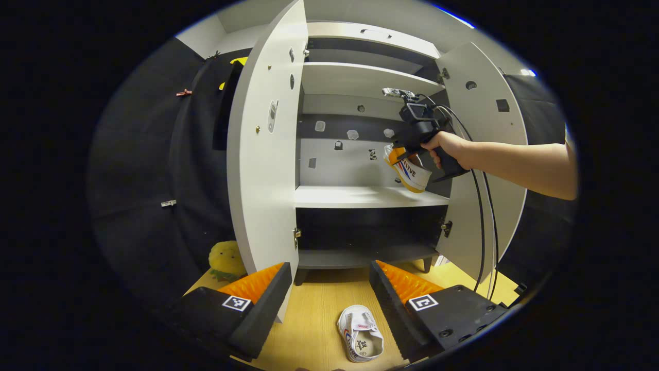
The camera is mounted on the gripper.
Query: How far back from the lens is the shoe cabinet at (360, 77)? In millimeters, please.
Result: It's 430mm away.
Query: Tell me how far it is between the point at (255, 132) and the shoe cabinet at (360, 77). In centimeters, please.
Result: 48.5cm
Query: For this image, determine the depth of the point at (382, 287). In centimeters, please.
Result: Its depth is about 9.7cm.
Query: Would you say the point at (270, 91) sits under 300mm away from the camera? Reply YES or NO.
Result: YES
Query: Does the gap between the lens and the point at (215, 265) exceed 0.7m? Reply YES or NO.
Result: NO
